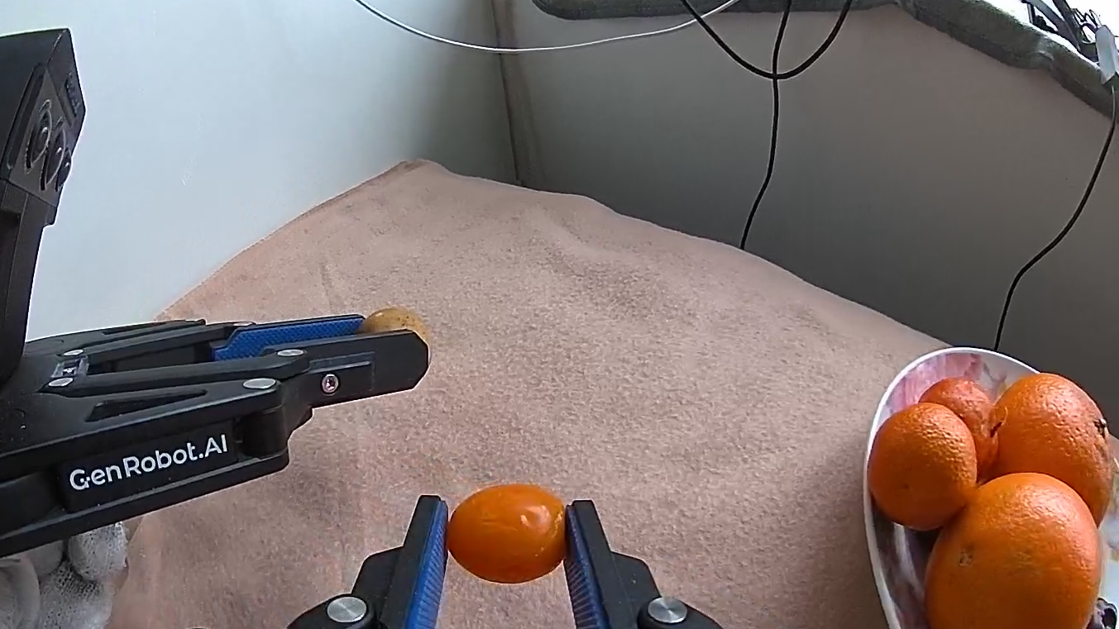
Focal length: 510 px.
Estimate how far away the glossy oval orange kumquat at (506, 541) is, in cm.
11.7
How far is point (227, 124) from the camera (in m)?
0.271
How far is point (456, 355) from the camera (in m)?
0.237
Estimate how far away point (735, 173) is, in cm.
35.4
